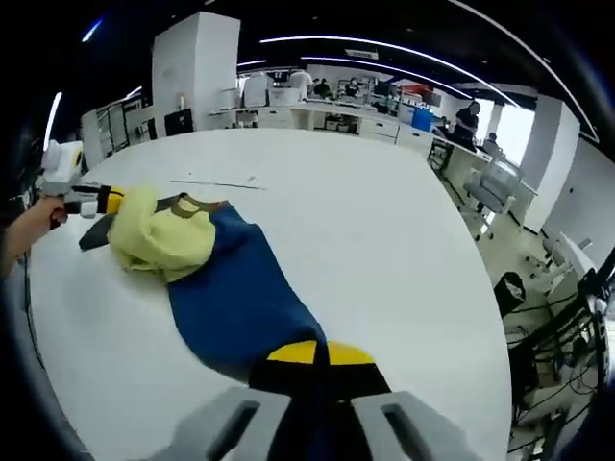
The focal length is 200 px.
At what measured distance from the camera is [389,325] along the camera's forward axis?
0.638ft

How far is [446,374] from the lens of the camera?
0.487 feet

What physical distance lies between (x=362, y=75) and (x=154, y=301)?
6.906 meters

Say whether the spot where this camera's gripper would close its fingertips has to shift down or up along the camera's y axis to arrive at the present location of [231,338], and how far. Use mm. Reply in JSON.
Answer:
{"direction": "down", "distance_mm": 24}

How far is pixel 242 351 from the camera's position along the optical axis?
142 mm

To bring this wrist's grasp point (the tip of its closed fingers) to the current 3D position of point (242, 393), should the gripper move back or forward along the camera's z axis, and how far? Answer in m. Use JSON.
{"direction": "back", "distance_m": 0.073}

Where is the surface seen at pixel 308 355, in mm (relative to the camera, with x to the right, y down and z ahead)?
(-4, 54, 90)

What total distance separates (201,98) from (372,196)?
2.823 metres

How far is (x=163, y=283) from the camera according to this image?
199 millimetres

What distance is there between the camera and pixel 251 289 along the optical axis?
0.190m

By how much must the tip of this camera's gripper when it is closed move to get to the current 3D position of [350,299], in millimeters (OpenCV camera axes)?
(25, 3, 89)

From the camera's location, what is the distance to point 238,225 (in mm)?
270

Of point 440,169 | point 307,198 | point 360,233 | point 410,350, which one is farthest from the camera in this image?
point 440,169

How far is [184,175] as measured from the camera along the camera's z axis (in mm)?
433

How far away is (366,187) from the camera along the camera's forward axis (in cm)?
41.8

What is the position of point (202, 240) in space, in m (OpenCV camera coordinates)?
(-0.142, -0.008, 0.223)

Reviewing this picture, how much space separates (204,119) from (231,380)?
2.984 metres

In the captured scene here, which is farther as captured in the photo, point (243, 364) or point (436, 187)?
point (436, 187)

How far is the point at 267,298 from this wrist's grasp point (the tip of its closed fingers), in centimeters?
8.0

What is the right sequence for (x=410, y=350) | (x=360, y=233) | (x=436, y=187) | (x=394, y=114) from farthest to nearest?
(x=394, y=114) → (x=436, y=187) → (x=360, y=233) → (x=410, y=350)

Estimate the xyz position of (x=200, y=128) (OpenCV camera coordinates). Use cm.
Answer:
(-154.4, -157.1, 202.1)

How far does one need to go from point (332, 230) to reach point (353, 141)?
0.600 m

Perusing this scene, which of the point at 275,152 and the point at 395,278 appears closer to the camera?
the point at 395,278

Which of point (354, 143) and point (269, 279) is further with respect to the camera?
point (354, 143)

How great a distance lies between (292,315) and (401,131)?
2207 mm

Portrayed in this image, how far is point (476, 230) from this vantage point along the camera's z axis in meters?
1.784

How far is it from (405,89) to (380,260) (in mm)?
6511
